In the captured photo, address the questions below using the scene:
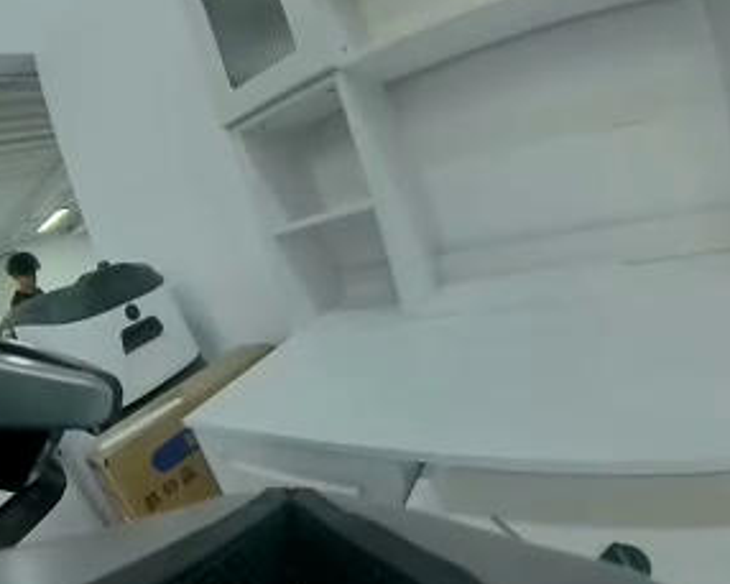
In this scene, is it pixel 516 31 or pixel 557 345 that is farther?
pixel 516 31

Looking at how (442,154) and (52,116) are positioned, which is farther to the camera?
(52,116)

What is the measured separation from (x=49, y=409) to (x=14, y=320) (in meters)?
1.234

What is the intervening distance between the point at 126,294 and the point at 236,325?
1.382ft

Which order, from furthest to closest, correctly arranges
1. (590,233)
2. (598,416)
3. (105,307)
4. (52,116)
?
(52,116) → (105,307) → (590,233) → (598,416)

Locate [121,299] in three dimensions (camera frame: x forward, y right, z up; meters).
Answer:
(1.039, -0.747, -0.022)

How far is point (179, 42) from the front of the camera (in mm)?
1044

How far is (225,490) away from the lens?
63.7 centimetres

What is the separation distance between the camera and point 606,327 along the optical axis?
55.2 centimetres

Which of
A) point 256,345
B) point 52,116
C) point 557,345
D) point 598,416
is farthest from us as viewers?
point 52,116

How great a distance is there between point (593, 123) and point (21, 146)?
4.115 m

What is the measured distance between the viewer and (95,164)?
56.63 inches

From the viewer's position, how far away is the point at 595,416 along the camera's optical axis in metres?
0.382

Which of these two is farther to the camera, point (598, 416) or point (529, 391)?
point (529, 391)

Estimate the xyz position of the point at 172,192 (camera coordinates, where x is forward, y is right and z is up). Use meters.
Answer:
(1.283, -0.701, 0.376)

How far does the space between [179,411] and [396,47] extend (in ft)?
3.082

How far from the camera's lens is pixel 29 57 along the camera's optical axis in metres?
1.398

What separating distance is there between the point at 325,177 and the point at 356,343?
485 millimetres

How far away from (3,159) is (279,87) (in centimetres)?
383.4

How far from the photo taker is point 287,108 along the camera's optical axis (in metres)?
0.748

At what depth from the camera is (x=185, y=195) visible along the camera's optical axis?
1257 millimetres

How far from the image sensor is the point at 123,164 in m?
1.353

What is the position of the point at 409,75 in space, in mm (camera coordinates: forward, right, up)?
(833, 115, 496)
